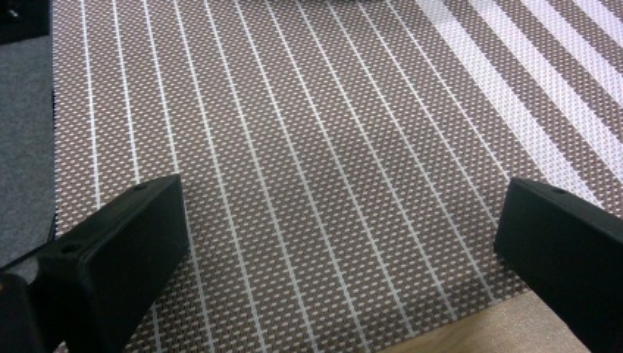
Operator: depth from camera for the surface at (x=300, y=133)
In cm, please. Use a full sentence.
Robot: Measured from the camera, the surface at (x=300, y=133) is 11.4 centimetres away.
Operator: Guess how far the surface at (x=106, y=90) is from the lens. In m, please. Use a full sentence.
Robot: The distance from the camera to the surface at (x=106, y=90) is 0.122 metres.
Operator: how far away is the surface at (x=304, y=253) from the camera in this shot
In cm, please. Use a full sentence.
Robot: The surface at (x=304, y=253) sits 9.5 centimetres from the camera.
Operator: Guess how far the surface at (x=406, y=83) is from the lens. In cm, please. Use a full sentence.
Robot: In this image, the depth of the surface at (x=406, y=83) is roughly 12.3 centimetres.
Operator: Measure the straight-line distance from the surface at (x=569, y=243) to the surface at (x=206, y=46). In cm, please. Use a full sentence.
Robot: The Euclidean distance from the surface at (x=569, y=243) to the surface at (x=206, y=46) measures 13.6 centimetres.
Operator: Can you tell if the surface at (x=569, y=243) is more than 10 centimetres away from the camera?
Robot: No
